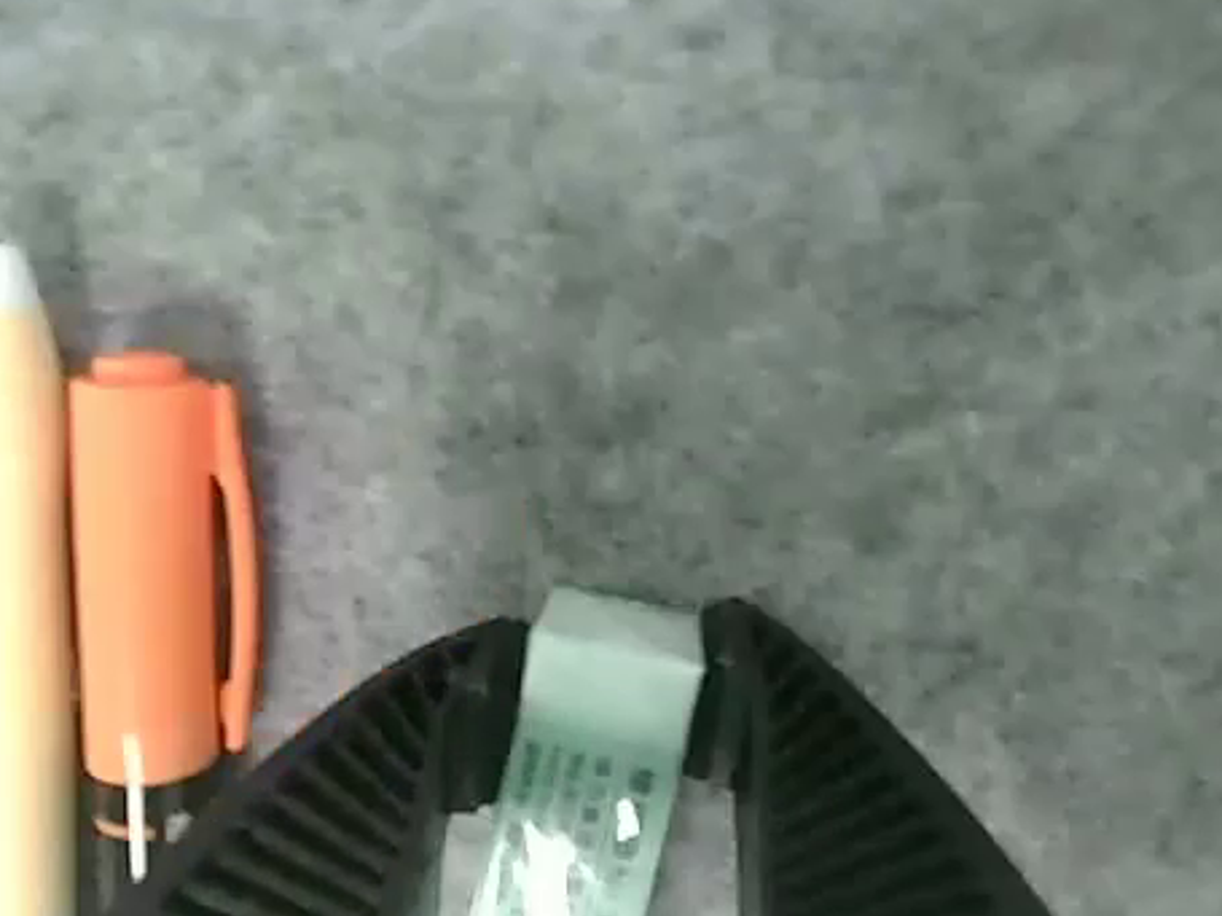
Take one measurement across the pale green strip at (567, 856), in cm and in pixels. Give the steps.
Real span: about 1.6 cm
Endpoints: (491, 840), (654, 875)
Span in pixels = sqrt((654 - 491)^2 + (875 - 840)^2) = 167 px
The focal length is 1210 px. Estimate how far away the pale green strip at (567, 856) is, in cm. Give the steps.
Depth = focal length * real span / span in pixels = 1210 * 1.6 / 167 = 11.6 cm
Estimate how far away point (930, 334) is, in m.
0.115
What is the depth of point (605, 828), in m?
0.114
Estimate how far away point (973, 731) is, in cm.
12.0
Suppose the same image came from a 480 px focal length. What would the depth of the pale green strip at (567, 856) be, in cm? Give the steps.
Depth = focal length * real span / span in pixels = 480 * 1.6 / 167 = 4.6 cm
